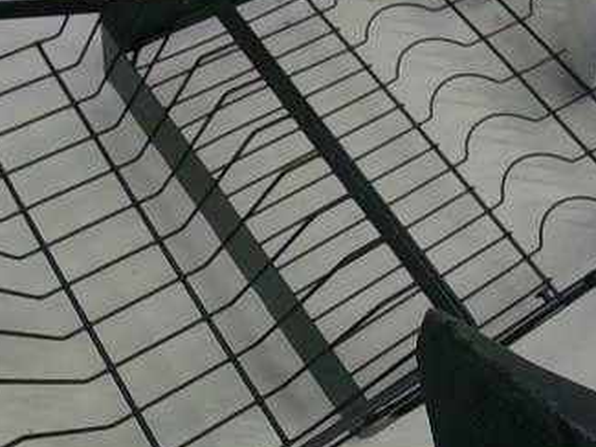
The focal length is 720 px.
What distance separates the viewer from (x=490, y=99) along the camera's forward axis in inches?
19.89

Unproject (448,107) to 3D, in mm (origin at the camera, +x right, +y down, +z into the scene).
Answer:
(101, -79, 497)

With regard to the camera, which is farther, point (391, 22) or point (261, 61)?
point (391, 22)

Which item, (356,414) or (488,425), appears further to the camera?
(356,414)

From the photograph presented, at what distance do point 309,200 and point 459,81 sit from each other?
14.8 cm

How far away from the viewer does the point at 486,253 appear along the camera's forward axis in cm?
45.0

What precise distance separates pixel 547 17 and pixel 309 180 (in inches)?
9.35

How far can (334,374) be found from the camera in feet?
1.198

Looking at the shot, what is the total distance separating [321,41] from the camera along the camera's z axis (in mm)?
503

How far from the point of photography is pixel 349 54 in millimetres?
502

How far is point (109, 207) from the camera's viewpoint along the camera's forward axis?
1.405 feet

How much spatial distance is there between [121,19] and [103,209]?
116 millimetres

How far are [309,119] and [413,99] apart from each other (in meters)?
0.183

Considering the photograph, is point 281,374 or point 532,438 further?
point 281,374

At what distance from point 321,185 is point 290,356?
111mm

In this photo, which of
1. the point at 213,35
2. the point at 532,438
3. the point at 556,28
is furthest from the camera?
the point at 556,28

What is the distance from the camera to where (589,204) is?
0.480 meters

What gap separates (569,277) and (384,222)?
0.651 ft

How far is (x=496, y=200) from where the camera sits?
1.541 feet

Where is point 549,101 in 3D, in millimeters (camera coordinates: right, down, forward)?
(173, -84, 513)

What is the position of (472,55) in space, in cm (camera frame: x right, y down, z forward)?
(12.2, -11.8, 52.1)

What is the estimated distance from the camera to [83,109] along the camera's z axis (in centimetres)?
45.4

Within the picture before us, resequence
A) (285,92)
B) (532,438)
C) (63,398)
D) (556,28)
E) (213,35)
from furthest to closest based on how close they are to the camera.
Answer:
1. (556,28)
2. (213,35)
3. (63,398)
4. (285,92)
5. (532,438)
